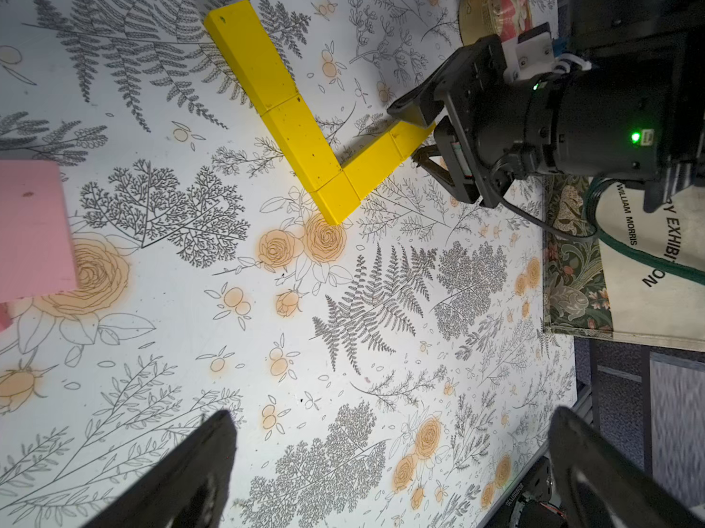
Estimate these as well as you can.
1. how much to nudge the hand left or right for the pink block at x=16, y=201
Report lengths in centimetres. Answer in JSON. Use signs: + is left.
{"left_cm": 16.8}
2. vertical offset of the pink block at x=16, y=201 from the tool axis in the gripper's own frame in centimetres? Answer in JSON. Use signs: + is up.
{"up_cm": 3.7}
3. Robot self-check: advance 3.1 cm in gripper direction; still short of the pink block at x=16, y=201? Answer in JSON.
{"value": true}
